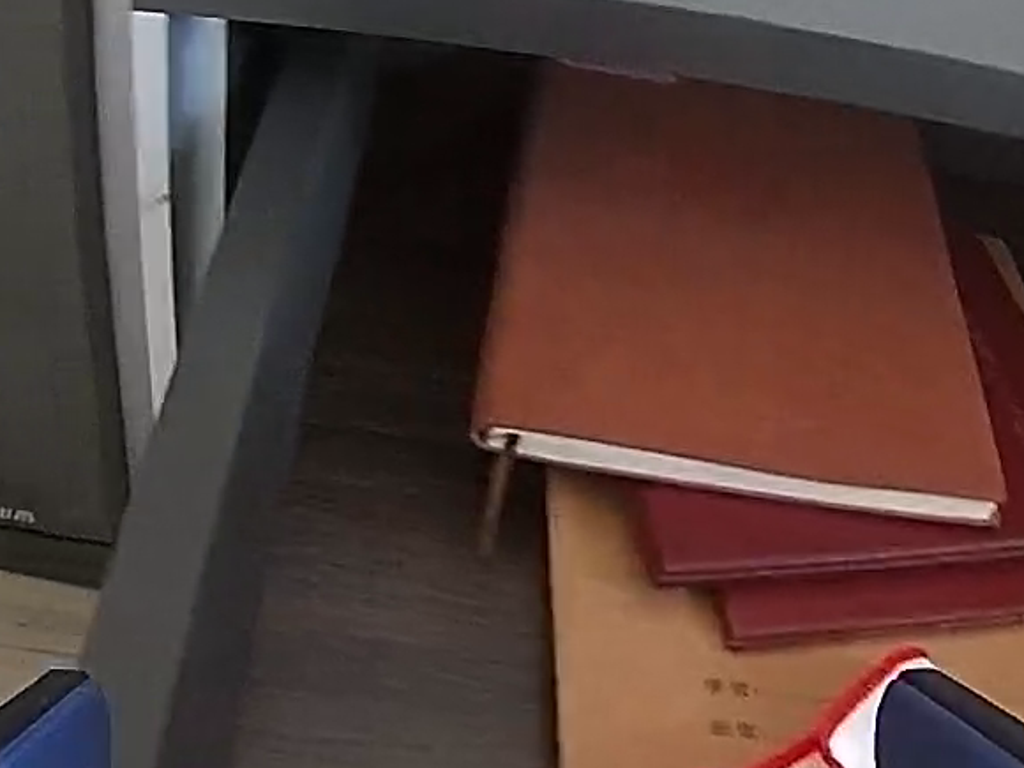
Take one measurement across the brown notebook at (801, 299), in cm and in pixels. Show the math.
Actual span ≈ 15.3 cm
Edges: (500, 256), (967, 324)
Span in pixels = √((967 - 500)² + (324 - 256)²) = 472 px
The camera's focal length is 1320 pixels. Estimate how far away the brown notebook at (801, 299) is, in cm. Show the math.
Distance = focal length · actual span / span in pixels = 1320 · 15.3 / 472 = 42.8 cm
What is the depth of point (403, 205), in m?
0.47
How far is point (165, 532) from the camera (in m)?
0.24
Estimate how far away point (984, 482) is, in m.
0.36
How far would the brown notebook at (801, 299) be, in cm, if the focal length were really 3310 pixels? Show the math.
Distance = focal length · actual span / span in pixels = 3310 · 15.3 / 472 = 107.3 cm
